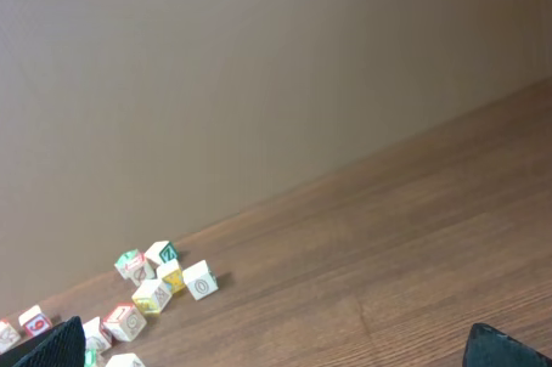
(1) In normalised coordinates running from -1 at the left edge to +1 at the right edge, is the pale cube seen at (125, 321)'s horizontal coordinate positive or negative?
Solution: negative
(2) Splitting the photo down the middle, which half would be wrong to throw away if the pale cube seen at (125, 321) is needed, right or left?
Solution: left
